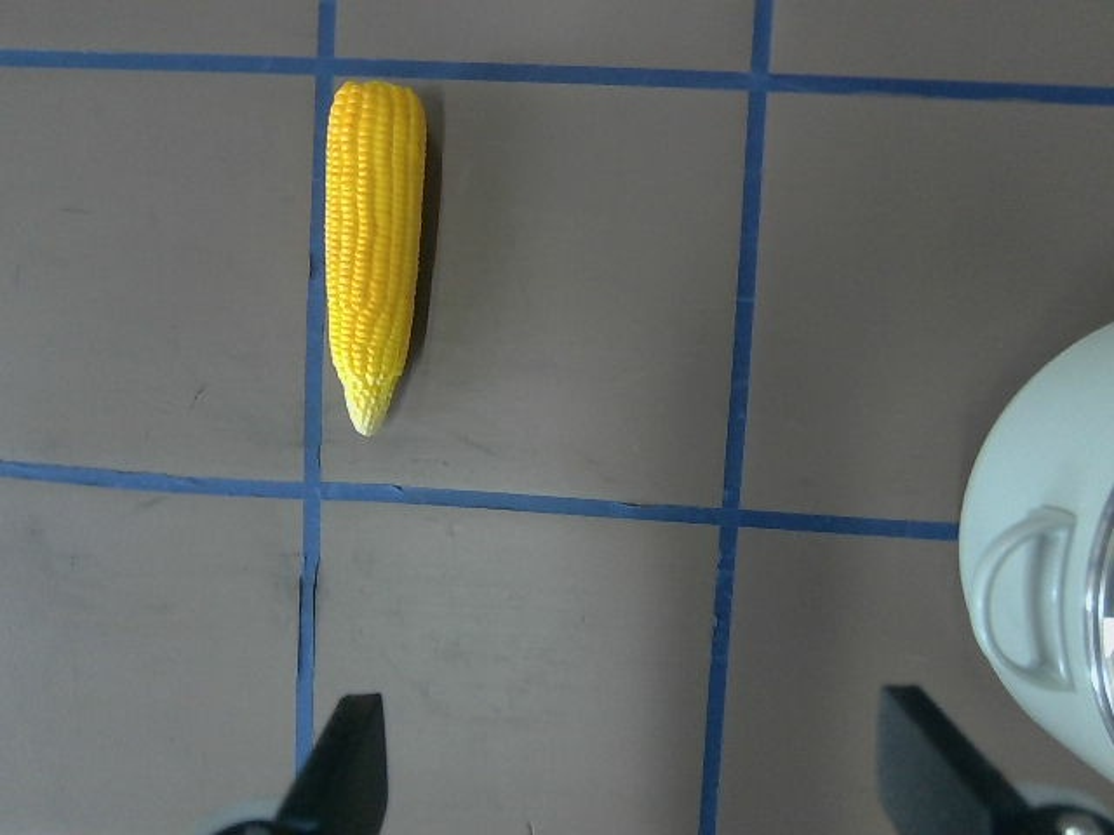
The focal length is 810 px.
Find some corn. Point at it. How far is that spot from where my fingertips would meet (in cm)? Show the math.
Where the fingertips would meet: at (624, 709), depth ≈ 16.0 cm
Corn: at (376, 120), depth ≈ 40.5 cm
Forward = object depth − fingertip depth = 40.5 − 16.0 = 24.5 cm
Right of the fingertips ≈ -10.6 cm
Down from the fingertips ≈ -20.7 cm
Total distance = √(forward² + right² + down²) = √(24.5² + (-10.6)² + (-20.7)²) = 33.8 cm
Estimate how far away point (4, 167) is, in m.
0.464
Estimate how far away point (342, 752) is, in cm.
12.4
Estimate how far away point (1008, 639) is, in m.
0.356
